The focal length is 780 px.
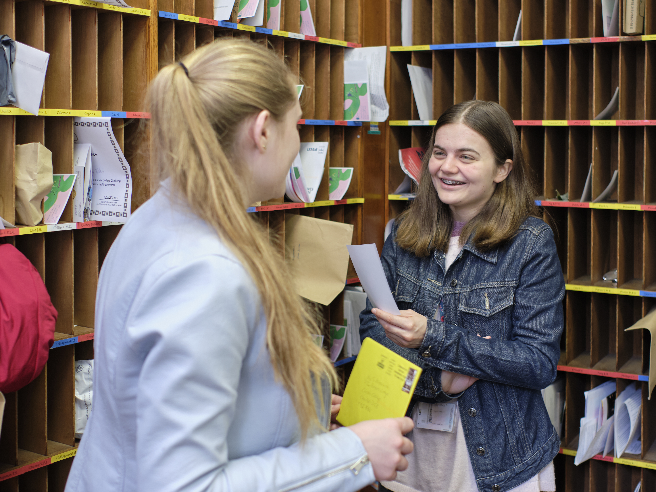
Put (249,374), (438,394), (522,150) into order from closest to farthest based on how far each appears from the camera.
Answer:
(249,374) → (438,394) → (522,150)

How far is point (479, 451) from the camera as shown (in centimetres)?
192

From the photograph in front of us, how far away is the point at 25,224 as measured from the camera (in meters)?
1.88

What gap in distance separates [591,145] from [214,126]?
2223 mm

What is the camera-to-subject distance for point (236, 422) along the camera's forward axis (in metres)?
1.06

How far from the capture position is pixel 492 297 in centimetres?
196

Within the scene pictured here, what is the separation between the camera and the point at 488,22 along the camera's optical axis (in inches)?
118

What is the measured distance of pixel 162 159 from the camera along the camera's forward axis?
43.5 inches

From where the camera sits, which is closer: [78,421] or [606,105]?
[78,421]

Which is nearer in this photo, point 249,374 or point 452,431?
point 249,374

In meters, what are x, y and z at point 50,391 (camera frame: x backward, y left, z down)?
(-2.05, 0.74, 0.39)

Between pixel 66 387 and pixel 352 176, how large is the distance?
140cm

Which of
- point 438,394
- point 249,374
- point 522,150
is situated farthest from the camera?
point 522,150

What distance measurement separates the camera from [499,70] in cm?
289

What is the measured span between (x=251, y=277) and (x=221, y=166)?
169mm

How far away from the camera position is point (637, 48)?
9.63ft

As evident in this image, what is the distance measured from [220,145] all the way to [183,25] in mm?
1325

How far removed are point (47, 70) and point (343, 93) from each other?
1.24 meters

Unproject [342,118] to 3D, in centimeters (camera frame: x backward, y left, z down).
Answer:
(-292, -6, -48)

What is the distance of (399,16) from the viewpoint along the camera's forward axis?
3124 millimetres

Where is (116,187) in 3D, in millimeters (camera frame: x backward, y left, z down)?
(-2035, 559, -155)

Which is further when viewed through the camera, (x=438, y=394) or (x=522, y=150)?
(x=522, y=150)

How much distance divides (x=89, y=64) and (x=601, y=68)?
1.82 metres
